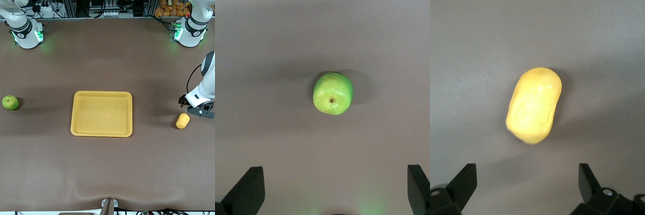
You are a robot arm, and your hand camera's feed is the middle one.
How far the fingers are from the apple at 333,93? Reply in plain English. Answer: I'd put it at 295 millimetres.
